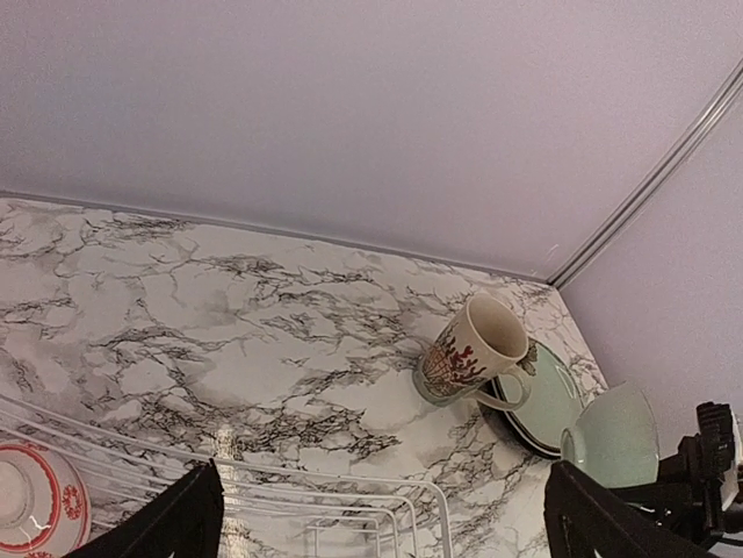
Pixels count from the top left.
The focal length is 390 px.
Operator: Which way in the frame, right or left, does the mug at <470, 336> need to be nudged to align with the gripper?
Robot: left
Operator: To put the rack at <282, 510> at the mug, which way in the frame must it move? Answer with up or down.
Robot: up
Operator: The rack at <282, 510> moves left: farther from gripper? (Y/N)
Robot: Y
